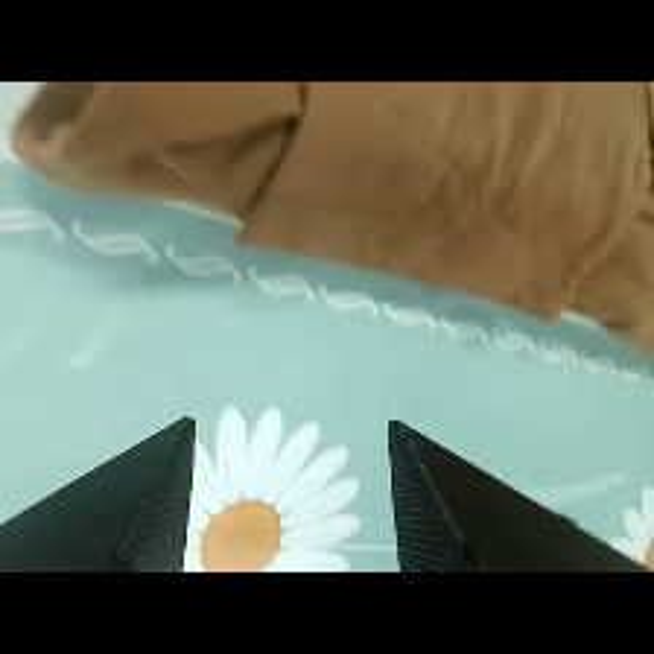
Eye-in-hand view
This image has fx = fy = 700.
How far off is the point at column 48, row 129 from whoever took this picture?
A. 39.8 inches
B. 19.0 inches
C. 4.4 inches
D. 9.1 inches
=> D.
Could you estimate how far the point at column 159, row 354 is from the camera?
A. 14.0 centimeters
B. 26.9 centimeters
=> B.
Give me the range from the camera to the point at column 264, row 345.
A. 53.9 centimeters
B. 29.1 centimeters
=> B.
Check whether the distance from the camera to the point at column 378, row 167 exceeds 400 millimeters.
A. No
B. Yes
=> A.
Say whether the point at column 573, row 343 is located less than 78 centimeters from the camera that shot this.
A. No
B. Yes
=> B.
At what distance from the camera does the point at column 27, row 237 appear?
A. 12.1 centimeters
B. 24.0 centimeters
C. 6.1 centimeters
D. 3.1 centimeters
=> B.
